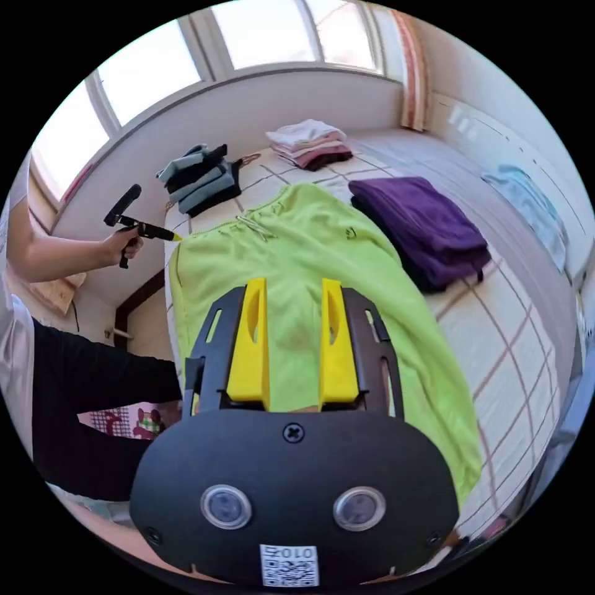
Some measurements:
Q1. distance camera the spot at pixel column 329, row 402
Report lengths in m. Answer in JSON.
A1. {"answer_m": 0.060}

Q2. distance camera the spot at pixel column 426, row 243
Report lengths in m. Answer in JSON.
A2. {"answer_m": 0.216}

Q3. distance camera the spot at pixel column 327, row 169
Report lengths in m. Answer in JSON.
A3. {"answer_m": 0.439}

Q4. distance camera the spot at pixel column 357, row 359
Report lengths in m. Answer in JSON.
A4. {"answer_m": 0.071}

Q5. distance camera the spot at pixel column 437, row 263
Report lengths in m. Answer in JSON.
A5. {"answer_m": 0.206}

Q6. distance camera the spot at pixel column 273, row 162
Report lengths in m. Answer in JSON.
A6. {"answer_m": 0.518}

